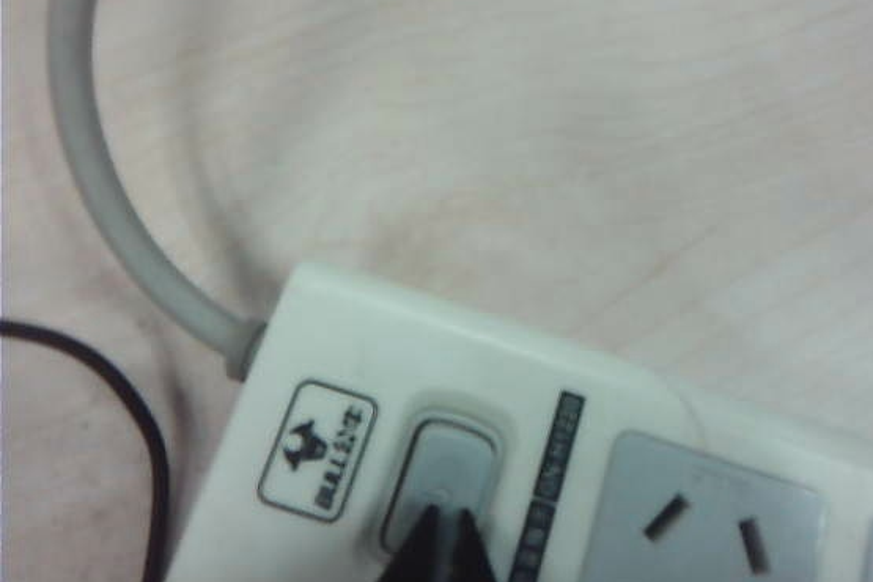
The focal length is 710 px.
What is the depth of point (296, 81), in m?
0.15
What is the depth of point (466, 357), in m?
0.10
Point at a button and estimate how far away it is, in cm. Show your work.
Position in the image: (449, 472)
Endpoints: (401, 480), (483, 507)
Apparent size = √((483 - 401)² + (507 - 480)²) = 86 px
True size ≈ 1.2 cm
Depth = focal length × true size / apparent size = 710 × 1.2 / 86 = 9.9 cm
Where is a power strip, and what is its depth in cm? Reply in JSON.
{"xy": [626, 489], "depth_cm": 10.3}
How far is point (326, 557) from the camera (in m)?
0.10
